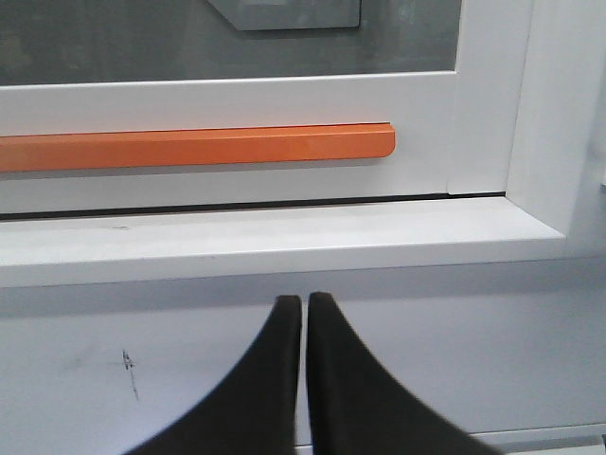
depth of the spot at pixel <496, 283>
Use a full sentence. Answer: The camera sees the spot at pixel <496, 283> at a depth of 15.6 inches.
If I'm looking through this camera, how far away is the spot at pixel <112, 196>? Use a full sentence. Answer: From the viewpoint of this photo, the spot at pixel <112, 196> is 15.3 inches away.
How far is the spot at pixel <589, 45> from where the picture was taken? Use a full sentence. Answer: As far as I can tell, the spot at pixel <589, 45> is 12.6 inches from the camera.
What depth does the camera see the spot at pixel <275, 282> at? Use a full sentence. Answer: From where the picture was taken, the spot at pixel <275, 282> is about 14.9 inches away.
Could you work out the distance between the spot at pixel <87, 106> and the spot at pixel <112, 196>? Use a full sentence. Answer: The straight-line distance between the spot at pixel <87, 106> and the spot at pixel <112, 196> is 2.9 inches.
